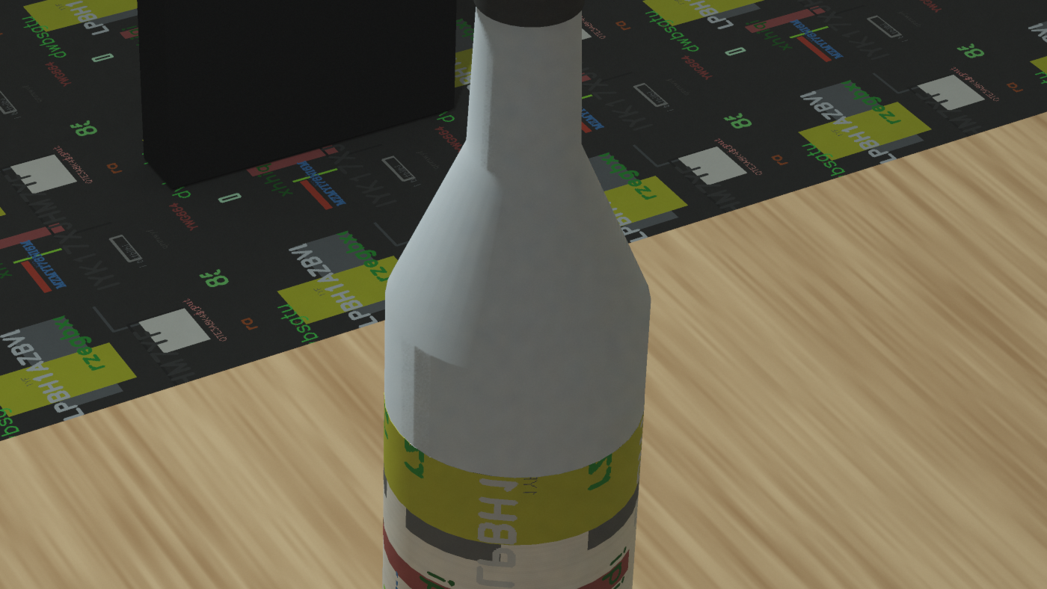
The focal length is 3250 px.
Give me the range from the camera to the surface at 511,65. Roughly is fine.
0.87 meters
For this image, determine the depth of the surface at 61,319. Roughly is fine.
2.34 meters
Need the farther of the surface at 618,416 and the surface at 410,230 from the camera.
the surface at 410,230
How far back from the lens is the surface at 557,462? Roughly is fine.
0.92 meters
